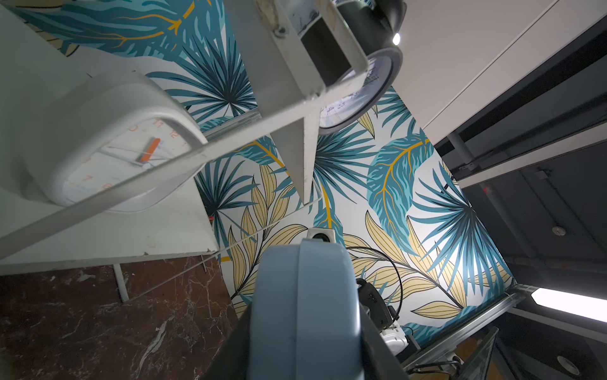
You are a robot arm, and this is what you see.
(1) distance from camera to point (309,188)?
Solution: 0.284 m
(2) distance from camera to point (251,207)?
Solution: 0.829 m
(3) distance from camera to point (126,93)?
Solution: 0.125 m
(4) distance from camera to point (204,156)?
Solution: 0.095 m
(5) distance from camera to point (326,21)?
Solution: 0.115 m
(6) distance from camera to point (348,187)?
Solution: 0.838 m
